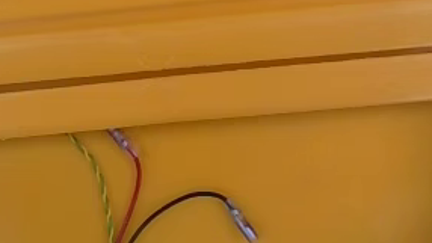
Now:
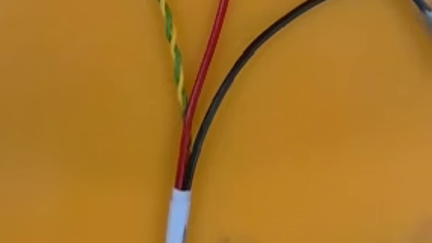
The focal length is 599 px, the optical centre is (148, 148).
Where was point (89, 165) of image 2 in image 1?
out of view
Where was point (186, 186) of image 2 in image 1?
out of view
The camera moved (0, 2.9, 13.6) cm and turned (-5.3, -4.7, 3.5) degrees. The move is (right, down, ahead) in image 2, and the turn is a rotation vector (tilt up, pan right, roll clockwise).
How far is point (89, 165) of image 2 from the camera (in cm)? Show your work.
In image 1: out of view, so can't triangulate
Estimated depth ≈ 15.0 cm
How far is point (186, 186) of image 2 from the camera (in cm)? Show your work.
In image 1: out of view, so can't triangulate
Estimated depth ≈ 14.8 cm
